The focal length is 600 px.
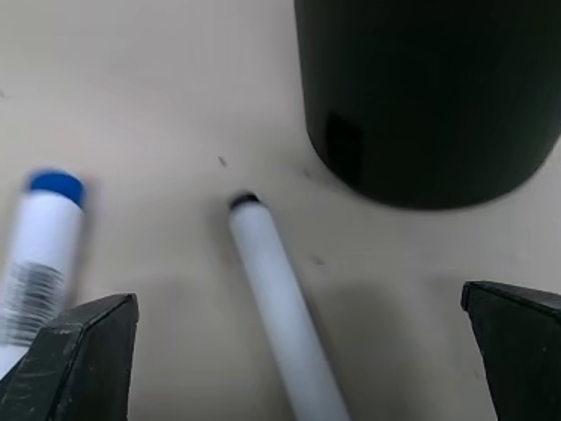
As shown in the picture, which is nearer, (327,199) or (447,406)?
(447,406)

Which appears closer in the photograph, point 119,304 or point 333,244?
point 119,304

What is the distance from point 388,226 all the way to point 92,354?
0.081m

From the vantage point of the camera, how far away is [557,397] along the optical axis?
2.98 inches

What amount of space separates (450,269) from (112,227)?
77 millimetres

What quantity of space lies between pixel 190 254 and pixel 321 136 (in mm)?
42

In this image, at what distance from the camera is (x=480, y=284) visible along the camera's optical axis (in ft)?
0.345

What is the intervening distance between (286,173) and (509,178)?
5.1cm

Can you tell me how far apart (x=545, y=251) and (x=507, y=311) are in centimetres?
4.9

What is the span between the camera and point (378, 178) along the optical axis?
0.454ft

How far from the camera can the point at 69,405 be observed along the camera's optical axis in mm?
64

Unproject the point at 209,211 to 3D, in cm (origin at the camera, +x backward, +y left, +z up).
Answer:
(-14.1, 1.7, 0.0)

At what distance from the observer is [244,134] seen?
156 mm

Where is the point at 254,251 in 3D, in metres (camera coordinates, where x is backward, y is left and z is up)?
(-0.131, 0.006, -0.009)

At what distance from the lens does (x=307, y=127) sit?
154mm

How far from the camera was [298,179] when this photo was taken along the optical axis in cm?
14.6

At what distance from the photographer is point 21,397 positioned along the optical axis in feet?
0.209

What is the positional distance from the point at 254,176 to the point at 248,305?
0.035 m

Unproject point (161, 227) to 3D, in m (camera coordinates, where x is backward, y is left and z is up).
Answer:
(-0.138, 0.028, -0.004)

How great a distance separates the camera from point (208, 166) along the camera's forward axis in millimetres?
149
